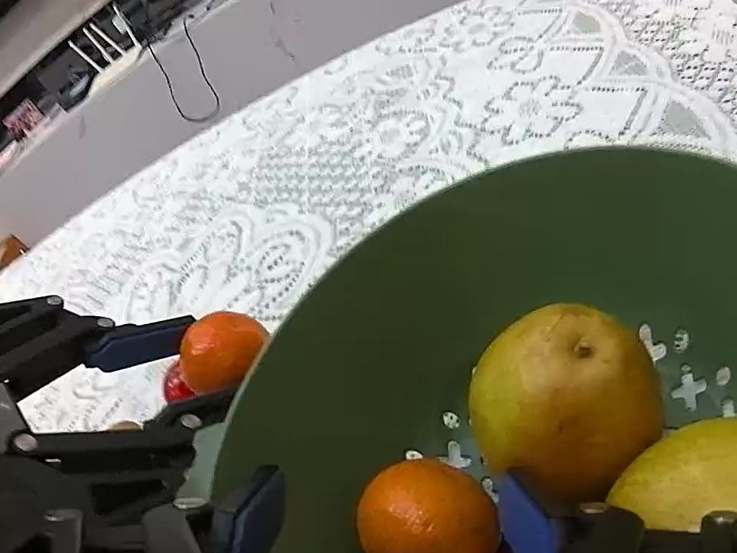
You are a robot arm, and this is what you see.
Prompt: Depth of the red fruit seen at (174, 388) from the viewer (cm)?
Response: 29.8

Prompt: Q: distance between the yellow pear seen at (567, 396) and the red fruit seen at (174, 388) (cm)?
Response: 21.7

